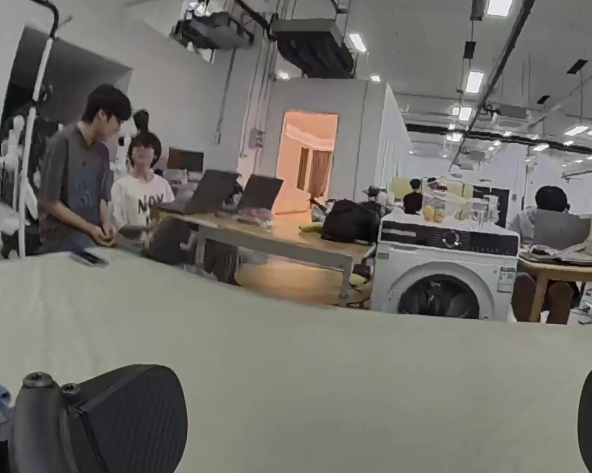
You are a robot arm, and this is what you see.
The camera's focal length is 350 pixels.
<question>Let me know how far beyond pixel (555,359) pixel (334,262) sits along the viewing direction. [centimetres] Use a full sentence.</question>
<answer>The distance from the camera to pixel (334,262) exceeds that to pixel (555,359) by 60.0 cm.</answer>
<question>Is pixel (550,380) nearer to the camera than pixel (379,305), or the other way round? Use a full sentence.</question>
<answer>Of pixel (550,380) and pixel (379,305), the one nearer the lens is pixel (550,380).</answer>
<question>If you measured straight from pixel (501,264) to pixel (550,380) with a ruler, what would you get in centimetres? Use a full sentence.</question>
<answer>Measured in 3D, the distance from pixel (501,264) to pixel (550,380) is 70.3 cm.</answer>
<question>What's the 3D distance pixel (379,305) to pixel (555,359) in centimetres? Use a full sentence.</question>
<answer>As the crow flies, pixel (379,305) to pixel (555,359) is 77.5 cm.</answer>
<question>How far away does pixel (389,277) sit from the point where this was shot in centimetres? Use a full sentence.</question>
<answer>The depth of pixel (389,277) is 135.1 cm.</answer>
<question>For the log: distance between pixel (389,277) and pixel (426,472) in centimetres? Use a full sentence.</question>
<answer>Pixel (426,472) lies at a distance from pixel (389,277) of about 100.8 cm.</answer>
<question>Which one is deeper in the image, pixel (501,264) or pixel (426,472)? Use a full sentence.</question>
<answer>Given pixel (426,472) and pixel (501,264), the farther one from the lens is pixel (501,264).</answer>
